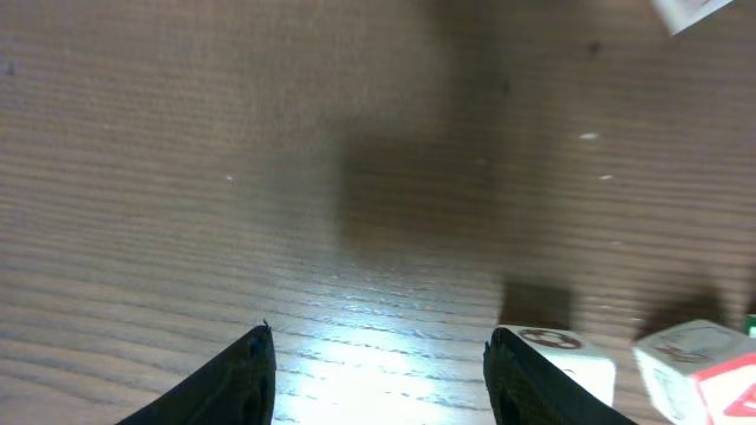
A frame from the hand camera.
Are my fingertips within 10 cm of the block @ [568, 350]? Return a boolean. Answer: True
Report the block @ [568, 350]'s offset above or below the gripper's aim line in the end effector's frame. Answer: 2.8 cm down
